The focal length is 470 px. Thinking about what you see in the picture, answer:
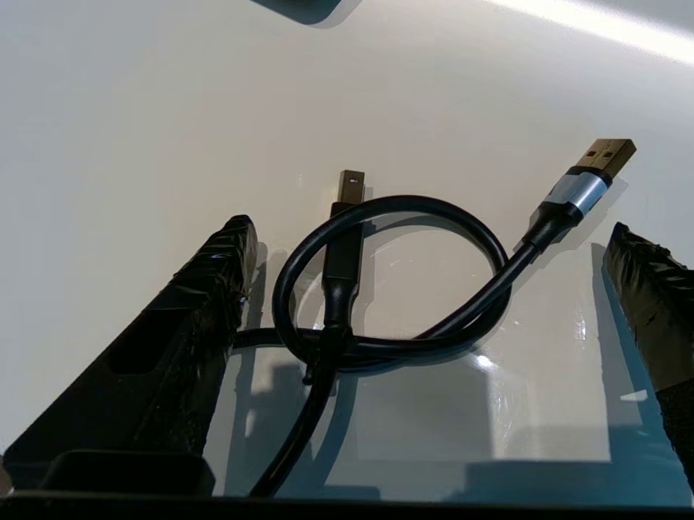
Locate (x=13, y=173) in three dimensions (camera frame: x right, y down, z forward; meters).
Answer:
(-0.099, -0.026, 0.147)

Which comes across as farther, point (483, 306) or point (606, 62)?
point (606, 62)

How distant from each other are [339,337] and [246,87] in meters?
0.095

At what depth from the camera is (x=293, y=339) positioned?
12.3cm

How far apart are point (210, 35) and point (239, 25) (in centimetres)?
1.1

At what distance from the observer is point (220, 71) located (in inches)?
6.43

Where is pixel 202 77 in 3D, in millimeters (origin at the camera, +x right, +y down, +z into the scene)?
(-49, -62, 162)

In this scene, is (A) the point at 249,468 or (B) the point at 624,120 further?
(B) the point at 624,120

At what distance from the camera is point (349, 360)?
125 millimetres

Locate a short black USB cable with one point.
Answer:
(389,289)

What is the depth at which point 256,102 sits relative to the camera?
0.161 metres

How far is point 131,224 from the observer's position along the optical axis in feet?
0.476

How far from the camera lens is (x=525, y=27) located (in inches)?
6.68

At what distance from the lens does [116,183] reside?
0.148 metres

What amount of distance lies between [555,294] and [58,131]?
162 mm

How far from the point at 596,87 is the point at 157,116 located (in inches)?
6.06

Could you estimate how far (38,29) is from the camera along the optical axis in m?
0.160

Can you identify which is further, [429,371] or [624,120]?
[624,120]
